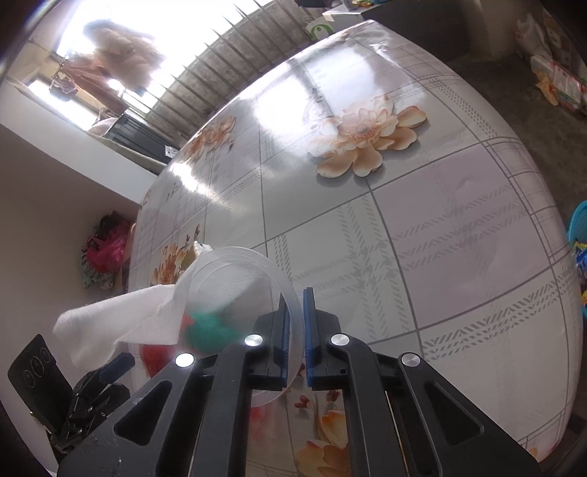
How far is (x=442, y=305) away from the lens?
0.106 metres

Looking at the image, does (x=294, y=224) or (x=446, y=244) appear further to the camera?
(x=294, y=224)

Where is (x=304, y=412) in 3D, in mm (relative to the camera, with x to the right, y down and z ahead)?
(3, 118, 123)

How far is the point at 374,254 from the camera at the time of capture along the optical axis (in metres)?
0.141

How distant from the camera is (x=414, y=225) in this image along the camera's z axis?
131mm

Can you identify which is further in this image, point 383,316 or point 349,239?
point 349,239

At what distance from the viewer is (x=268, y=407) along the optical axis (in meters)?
0.138

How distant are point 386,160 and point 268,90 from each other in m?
0.275

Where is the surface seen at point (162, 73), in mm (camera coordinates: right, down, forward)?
(-1351, -1655, 1431)

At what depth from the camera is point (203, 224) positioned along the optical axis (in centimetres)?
27.4

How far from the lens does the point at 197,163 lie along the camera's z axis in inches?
14.36

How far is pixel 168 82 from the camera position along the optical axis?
1.547m

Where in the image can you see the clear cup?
(235,290)

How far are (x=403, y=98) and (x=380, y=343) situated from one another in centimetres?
20.7

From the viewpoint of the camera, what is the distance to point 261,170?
0.790ft

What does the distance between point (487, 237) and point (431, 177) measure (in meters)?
0.057

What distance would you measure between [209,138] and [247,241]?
0.287 meters

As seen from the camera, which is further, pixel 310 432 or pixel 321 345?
pixel 310 432
